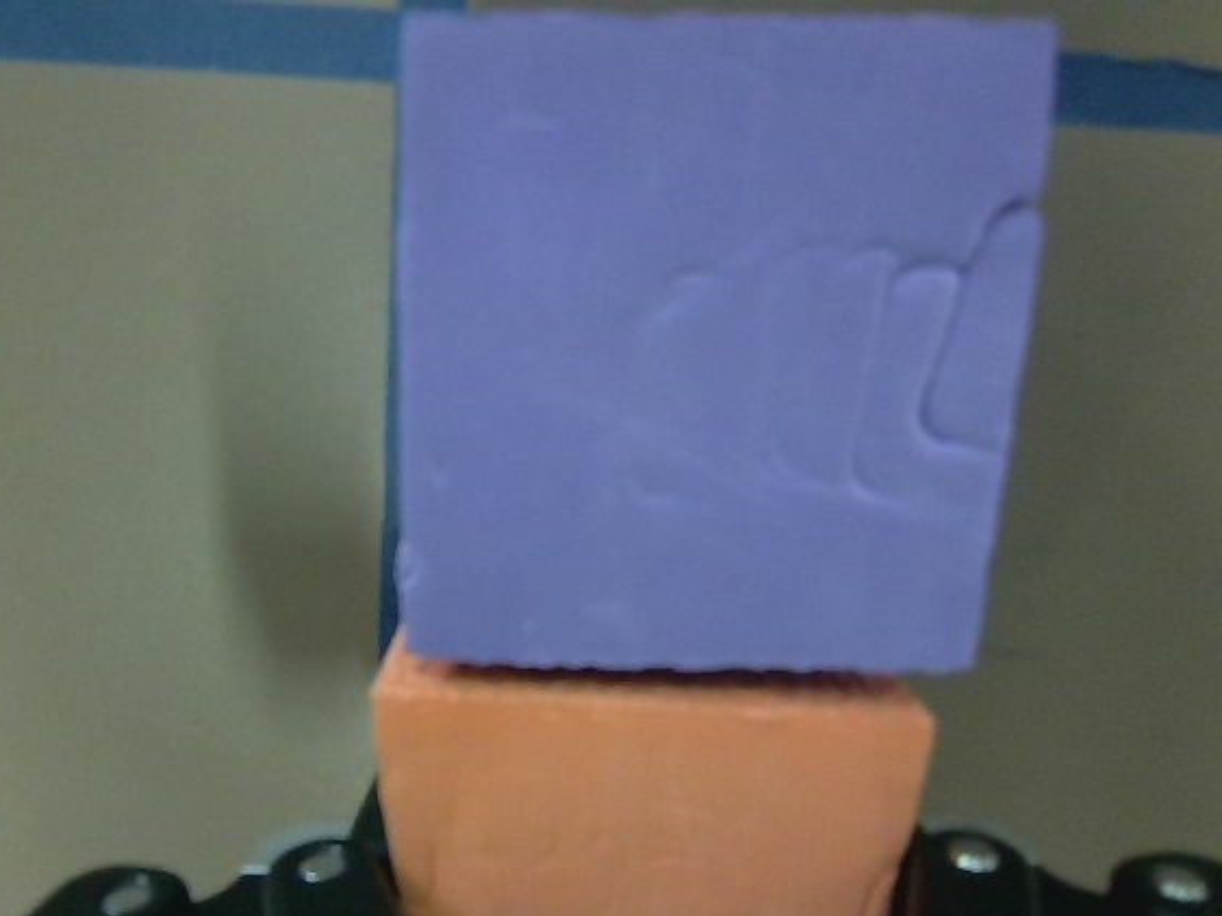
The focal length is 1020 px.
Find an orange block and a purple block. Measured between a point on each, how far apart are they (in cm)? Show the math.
Orange block: pixel (641, 856), depth: about 10.6 cm
Purple block: pixel (717, 259), depth: about 9.3 cm
Gap across the image: about 5.9 cm
Depth gap = 10.6 - 9.3 = 1.3 cm
Total distance = sqrt(gap across the image^2 + depth gap^2) = sqrt(5.9^2 + 1.3^2) = 6.0 cm
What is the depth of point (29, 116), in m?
0.15
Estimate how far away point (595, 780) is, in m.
0.10
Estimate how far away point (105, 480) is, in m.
0.17
